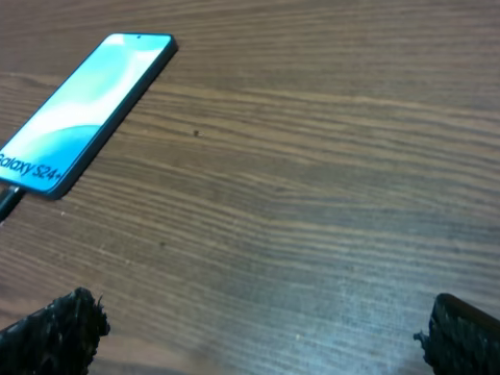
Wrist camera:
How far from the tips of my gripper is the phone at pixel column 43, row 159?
20.3 cm
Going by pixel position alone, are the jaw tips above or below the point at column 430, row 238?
below
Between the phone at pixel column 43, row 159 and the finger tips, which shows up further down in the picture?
the finger tips
